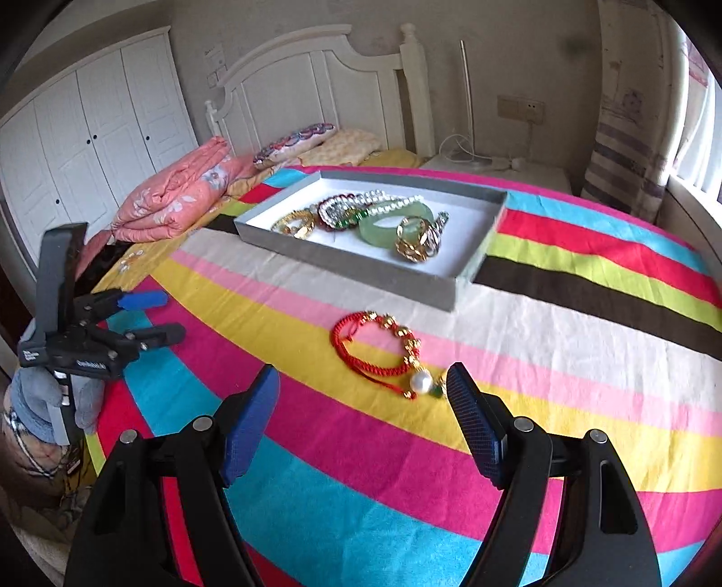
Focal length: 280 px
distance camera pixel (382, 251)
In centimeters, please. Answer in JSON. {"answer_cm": 26.2}
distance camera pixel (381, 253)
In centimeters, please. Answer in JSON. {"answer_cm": 26.0}
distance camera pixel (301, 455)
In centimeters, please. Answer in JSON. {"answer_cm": 13.8}
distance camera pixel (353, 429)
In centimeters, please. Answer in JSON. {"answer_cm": 14.7}
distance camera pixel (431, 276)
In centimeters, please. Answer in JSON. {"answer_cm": 18.1}
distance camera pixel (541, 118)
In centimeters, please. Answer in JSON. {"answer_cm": 67.8}
